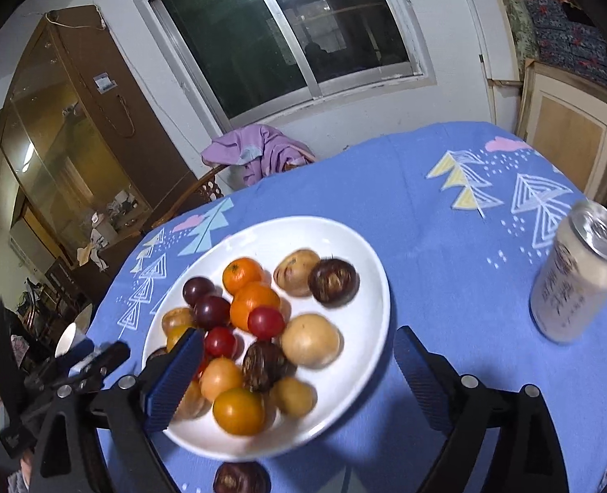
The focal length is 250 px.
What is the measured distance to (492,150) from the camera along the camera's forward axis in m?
0.274

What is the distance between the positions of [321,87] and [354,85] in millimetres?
165

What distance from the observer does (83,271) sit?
1.165 metres

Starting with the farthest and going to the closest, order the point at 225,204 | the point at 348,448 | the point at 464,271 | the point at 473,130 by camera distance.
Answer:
the point at 225,204 → the point at 473,130 → the point at 464,271 → the point at 348,448

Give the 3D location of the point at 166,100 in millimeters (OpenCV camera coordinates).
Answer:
(-726, -795, 1043)

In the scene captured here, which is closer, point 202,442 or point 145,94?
point 202,442

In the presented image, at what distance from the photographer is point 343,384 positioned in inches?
5.87

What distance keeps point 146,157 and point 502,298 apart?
53.61 inches

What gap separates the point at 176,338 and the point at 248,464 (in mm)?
123

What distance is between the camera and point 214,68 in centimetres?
107.0

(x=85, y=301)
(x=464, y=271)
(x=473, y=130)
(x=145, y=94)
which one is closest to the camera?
(x=464, y=271)

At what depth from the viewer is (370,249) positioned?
0.208m

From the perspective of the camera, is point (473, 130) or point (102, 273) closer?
point (473, 130)

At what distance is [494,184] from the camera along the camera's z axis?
239 millimetres

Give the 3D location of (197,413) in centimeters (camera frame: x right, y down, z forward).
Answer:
(-9.0, 14.0, 16.6)

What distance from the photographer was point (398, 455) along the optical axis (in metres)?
0.112

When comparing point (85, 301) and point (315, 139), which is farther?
point (85, 301)

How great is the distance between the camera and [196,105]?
110.8 centimetres

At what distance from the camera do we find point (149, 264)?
448 mm

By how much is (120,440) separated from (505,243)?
29.2 cm

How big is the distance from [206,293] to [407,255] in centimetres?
21.3

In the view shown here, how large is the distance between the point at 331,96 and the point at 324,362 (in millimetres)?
1245

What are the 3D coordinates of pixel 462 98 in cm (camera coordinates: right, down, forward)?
(77.3, -73.4, 89.2)
